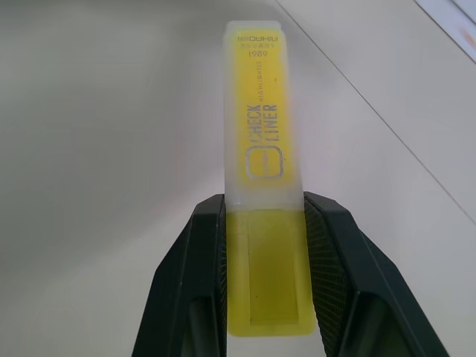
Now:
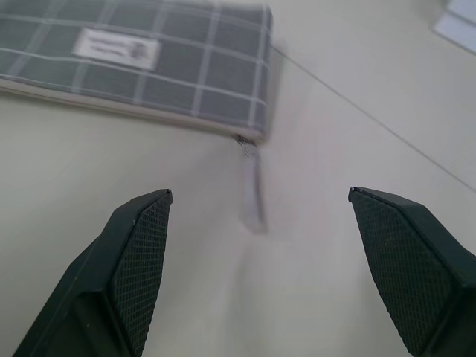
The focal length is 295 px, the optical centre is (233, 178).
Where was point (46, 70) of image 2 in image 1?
out of view
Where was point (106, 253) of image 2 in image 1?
on the gripper
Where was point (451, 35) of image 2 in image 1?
out of view
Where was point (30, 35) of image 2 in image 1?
out of view
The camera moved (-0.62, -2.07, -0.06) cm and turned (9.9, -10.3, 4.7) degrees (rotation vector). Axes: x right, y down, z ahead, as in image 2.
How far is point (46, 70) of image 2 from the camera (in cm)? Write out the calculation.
In image 1: out of view, so can't triangulate
Estimated depth: about 19.0 cm
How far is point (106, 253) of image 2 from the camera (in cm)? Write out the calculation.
In image 1: it moves with the camera, so can't triangulate
Estimated depth: about 6.3 cm
